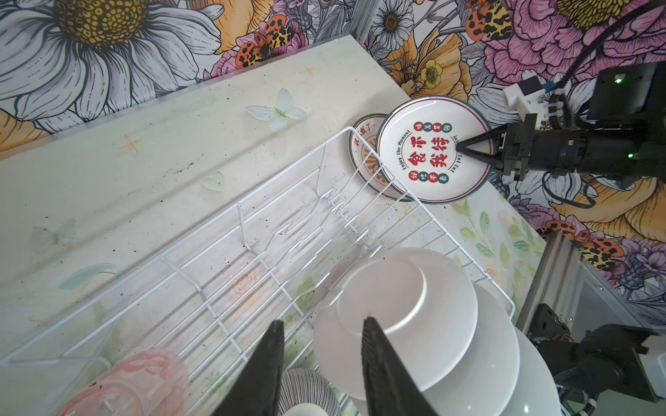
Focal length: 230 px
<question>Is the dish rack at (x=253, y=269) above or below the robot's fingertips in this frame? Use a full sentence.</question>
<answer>The dish rack at (x=253, y=269) appears above the robot's fingertips in the frame.</answer>
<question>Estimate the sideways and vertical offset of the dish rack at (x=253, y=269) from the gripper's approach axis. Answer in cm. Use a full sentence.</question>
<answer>The alignment correction needed for the dish rack at (x=253, y=269) in gripper coordinates is 10.2cm left and 15.2cm down.</answer>
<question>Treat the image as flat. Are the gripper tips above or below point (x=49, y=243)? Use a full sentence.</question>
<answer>In the image, the gripper tips are below point (x=49, y=243).</answer>
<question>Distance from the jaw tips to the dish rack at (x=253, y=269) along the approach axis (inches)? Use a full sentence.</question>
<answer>The fingertips would draw level with the dish rack at (x=253, y=269) after a forward move of 8.1in.</answer>
